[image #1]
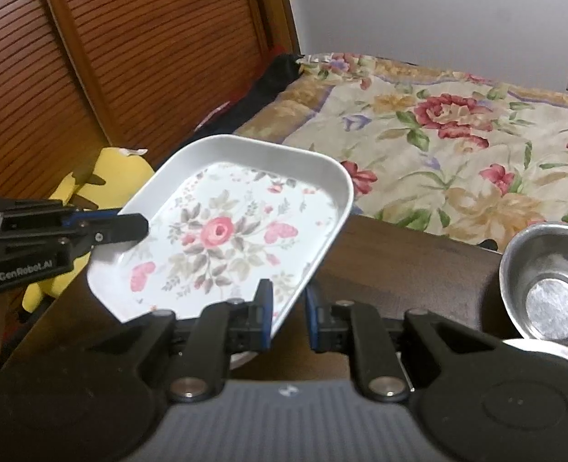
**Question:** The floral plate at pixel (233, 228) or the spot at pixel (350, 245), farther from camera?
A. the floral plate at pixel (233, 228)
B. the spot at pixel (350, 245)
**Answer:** B

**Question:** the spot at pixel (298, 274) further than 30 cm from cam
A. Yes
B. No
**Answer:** B

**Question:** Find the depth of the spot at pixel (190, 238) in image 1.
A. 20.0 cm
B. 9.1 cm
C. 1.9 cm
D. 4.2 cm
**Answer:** A

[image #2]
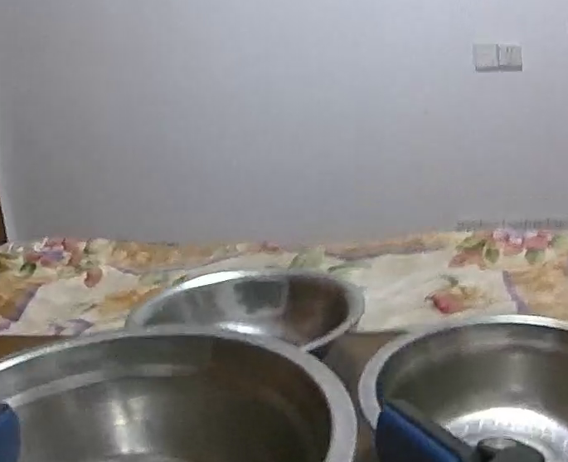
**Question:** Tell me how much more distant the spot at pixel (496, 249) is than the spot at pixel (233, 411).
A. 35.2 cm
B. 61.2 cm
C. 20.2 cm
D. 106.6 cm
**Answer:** D

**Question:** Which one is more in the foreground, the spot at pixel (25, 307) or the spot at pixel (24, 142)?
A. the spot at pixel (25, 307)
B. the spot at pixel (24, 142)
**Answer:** A

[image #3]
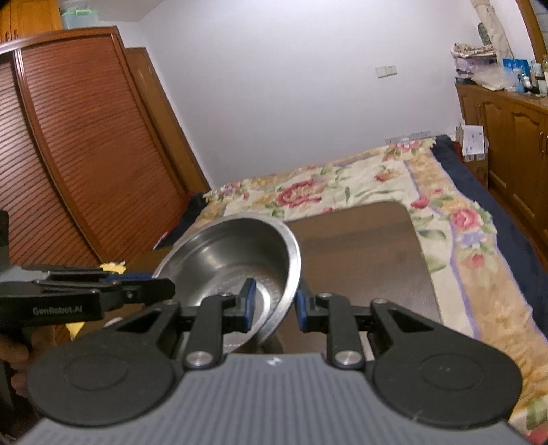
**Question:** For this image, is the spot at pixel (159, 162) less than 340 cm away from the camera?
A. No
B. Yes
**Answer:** B

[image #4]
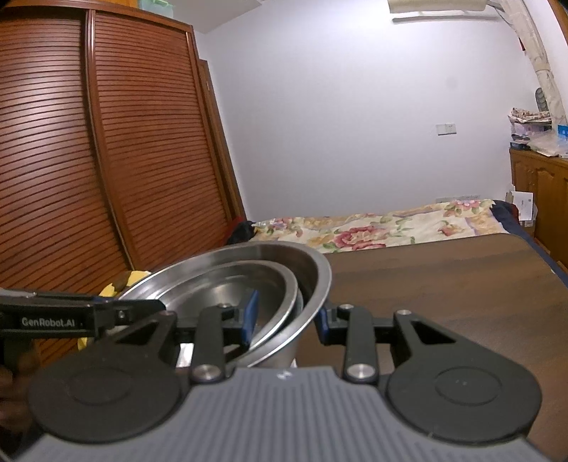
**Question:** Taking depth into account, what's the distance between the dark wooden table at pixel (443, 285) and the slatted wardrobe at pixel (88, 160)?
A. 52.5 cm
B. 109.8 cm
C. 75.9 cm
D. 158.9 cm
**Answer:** B

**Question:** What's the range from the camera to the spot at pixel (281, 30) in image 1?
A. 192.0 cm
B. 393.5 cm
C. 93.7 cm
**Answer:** A

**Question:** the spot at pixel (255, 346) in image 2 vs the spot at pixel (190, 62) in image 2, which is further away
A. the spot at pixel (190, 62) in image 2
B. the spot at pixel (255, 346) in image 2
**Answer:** A

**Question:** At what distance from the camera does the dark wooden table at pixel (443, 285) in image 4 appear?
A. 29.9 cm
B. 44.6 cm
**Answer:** A

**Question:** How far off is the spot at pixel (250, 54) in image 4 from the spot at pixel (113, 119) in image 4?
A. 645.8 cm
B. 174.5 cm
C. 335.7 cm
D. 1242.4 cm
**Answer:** B

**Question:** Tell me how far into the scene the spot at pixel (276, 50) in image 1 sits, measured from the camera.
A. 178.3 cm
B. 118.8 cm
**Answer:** B

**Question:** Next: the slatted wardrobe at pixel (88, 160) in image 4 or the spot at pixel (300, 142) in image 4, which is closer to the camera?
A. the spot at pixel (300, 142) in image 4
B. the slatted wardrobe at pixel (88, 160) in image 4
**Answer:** B

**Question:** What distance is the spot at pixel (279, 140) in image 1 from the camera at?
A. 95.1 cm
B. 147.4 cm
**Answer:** A

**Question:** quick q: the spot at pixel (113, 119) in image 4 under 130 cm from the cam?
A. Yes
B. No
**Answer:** A

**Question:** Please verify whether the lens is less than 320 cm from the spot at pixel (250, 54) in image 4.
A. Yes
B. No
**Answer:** A

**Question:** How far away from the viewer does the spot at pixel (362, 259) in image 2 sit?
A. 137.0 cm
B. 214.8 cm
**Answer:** A

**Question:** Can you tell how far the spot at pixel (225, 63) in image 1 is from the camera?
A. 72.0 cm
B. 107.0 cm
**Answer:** B

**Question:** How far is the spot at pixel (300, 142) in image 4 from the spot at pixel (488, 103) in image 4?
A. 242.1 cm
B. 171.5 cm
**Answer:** B

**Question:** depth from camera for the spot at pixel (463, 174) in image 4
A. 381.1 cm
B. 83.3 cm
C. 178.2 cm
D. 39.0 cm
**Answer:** C

